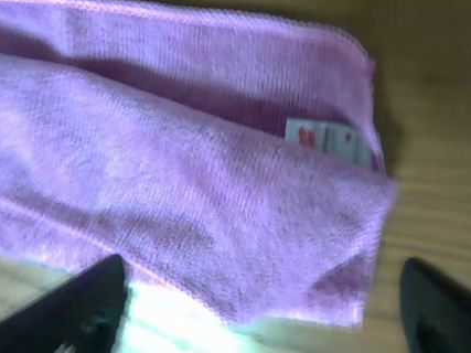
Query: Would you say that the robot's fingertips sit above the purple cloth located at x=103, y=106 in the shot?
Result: No.
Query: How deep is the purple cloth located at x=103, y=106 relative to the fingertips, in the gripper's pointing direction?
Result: Roughly 0.067 meters.
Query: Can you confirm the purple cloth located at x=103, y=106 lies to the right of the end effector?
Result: No.
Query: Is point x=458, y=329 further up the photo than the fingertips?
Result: No.
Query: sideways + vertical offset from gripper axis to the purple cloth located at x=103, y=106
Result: 0.064 meters left, 0.028 meters up.
